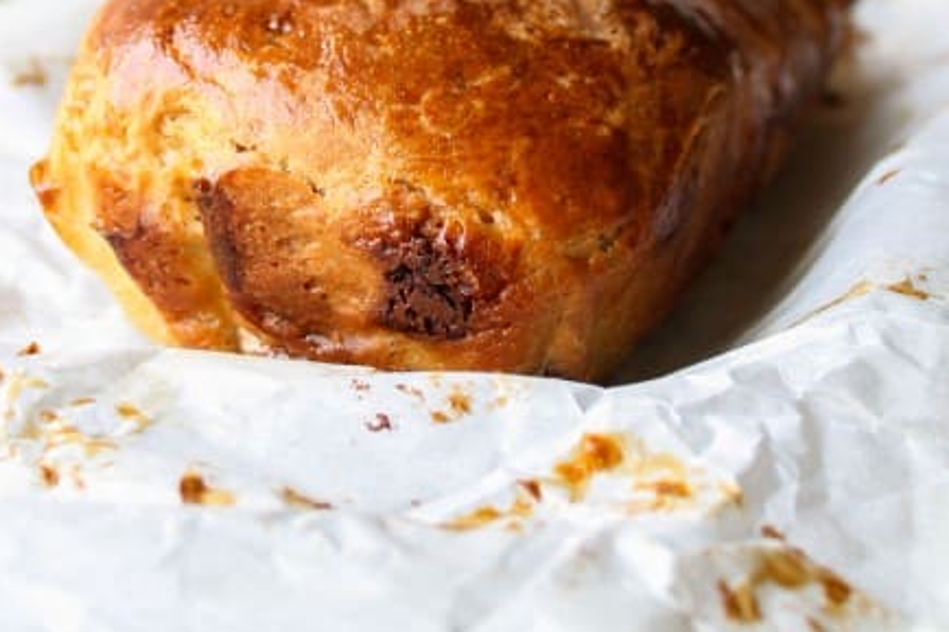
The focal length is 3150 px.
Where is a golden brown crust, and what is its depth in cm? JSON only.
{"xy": [434, 123], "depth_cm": 64.5}
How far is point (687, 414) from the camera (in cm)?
59.1
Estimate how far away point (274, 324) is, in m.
0.657
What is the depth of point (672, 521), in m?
0.562
